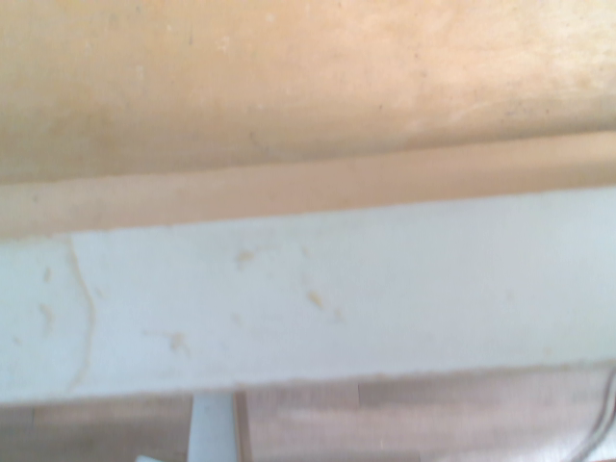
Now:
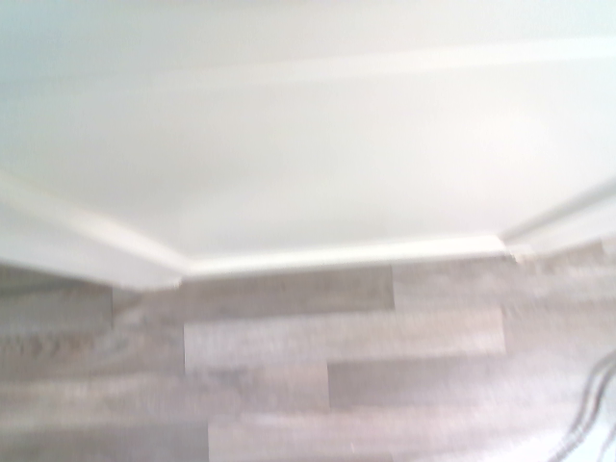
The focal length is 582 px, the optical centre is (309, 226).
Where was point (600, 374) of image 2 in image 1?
out of view
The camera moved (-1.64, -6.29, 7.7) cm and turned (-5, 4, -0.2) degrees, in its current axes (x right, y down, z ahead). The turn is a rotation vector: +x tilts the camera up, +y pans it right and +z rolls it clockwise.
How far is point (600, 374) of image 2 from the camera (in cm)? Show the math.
Same point in image 1: out of view, so can't triangulate
Depth ≈ 80.3 cm
